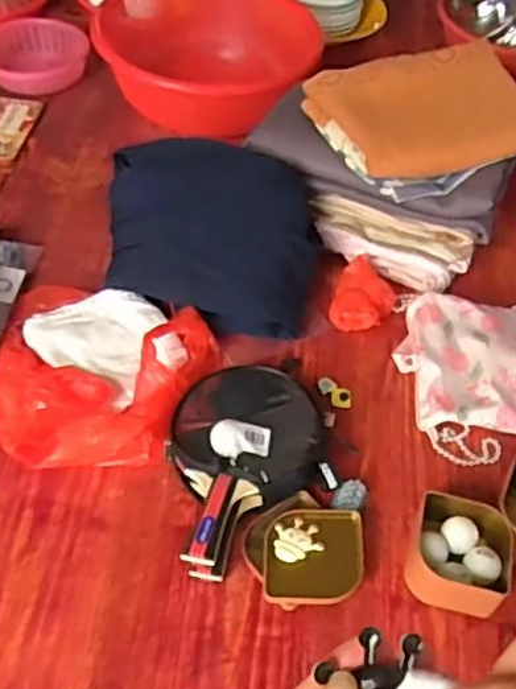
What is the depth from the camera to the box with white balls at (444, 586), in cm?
79.3
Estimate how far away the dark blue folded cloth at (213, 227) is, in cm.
97.8
